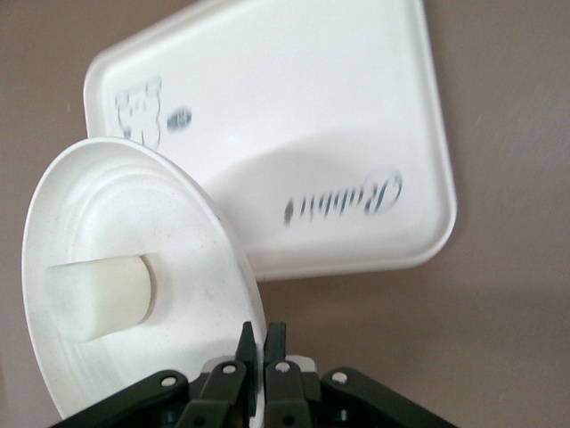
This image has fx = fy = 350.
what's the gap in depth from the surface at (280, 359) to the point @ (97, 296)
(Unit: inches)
2.0

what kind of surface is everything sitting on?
it's a plain, smooth brownish surface.

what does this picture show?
a black robot gripper is at the edge of a round white dish holding a pale, rounded chunky object, next to a white rectangular tray with a cartoon animal and some lettering on it.

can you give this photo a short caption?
a black gripper at the rim of a white dish, with a white tray lying behind it.

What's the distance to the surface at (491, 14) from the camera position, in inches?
8.0

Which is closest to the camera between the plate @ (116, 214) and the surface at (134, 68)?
plate @ (116, 214)

